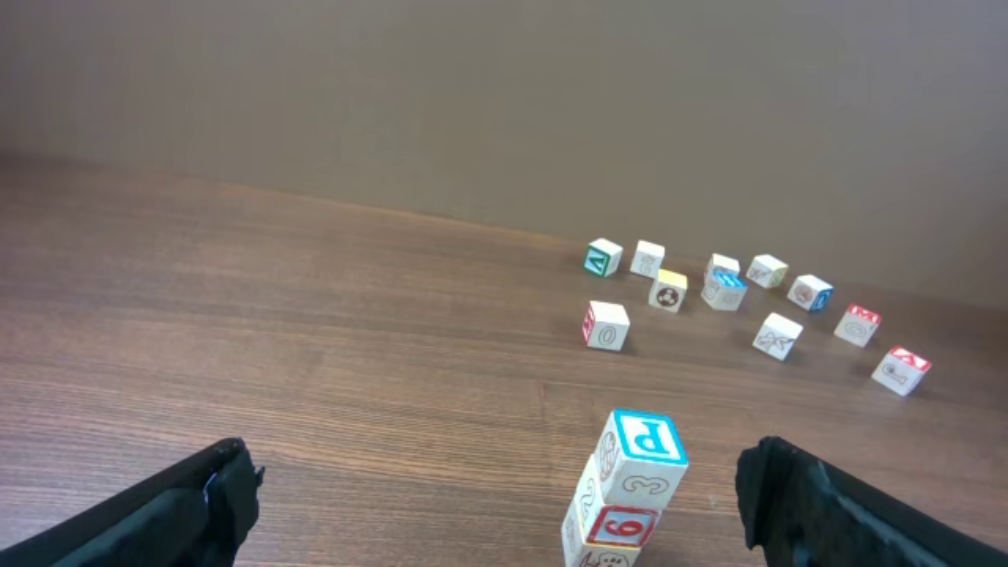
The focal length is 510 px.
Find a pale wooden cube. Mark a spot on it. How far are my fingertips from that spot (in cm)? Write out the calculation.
Where the fingertips would meet: pixel (501, 466), depth ≈ 9.5 cm
Pale wooden cube: pixel (778, 333), depth ≈ 47.2 cm
Forward = object depth - fingertip depth = 47.2 - 9.5 = 37.7 cm
Right of the fingertips ≈ 25.3 cm
Down from the fingertips ≈ 1.1 cm
Straight-line distance = √(forward² + right² + down²) = √(37.7² + 25.3² + 1.1²) = 45.4 cm
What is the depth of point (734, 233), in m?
0.644
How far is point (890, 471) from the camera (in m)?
0.373
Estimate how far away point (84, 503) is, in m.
0.244
